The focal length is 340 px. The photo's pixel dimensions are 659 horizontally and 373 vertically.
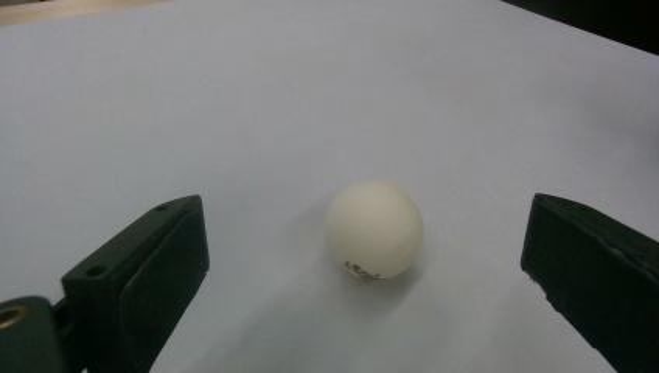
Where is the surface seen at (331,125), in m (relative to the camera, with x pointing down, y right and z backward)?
(-0.040, 0.001, -0.219)

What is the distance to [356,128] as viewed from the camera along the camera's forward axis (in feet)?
0.721

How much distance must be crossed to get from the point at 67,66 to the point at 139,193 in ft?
0.452

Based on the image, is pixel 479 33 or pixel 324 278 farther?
pixel 479 33

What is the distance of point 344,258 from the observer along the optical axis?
0.412ft

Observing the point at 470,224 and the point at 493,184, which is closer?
the point at 470,224

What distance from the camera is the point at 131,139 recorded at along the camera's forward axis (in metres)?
0.189

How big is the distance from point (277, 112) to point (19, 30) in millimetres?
212

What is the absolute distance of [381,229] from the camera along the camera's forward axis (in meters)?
0.123

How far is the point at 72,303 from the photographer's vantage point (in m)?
0.054

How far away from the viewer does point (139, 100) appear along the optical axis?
21.3cm

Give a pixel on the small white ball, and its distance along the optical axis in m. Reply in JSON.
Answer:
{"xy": [373, 229], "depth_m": 0.123}

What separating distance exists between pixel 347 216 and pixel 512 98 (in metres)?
0.219

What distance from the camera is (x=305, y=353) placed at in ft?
0.407

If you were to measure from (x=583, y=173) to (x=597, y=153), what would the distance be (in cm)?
3.2

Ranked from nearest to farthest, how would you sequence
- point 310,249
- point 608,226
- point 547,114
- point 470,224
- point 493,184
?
point 608,226, point 310,249, point 470,224, point 493,184, point 547,114

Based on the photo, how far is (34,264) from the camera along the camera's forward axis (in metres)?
0.134

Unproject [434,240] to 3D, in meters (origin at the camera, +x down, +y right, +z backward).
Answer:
(0.026, 0.052, -0.166)
